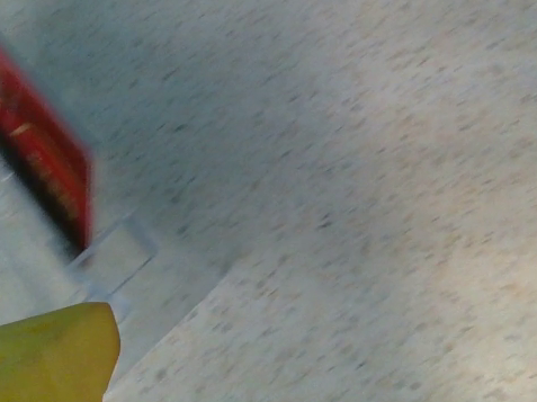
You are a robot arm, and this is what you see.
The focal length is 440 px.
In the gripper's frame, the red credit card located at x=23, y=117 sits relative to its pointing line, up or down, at 2 cm up.
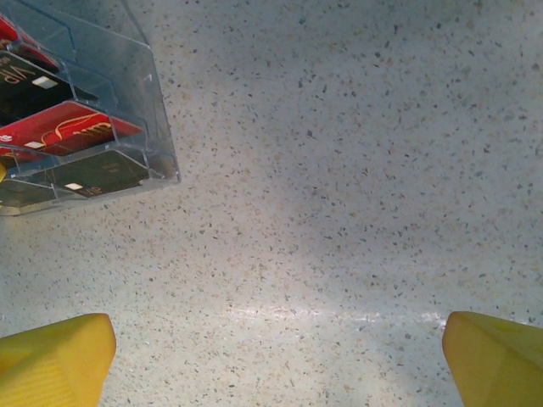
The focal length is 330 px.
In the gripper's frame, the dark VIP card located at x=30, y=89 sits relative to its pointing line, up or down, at 5 cm up.
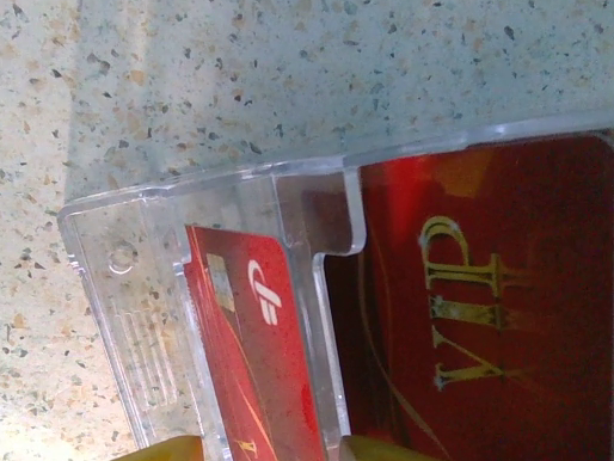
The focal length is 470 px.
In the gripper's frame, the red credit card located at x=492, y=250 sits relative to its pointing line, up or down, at 5 cm up.
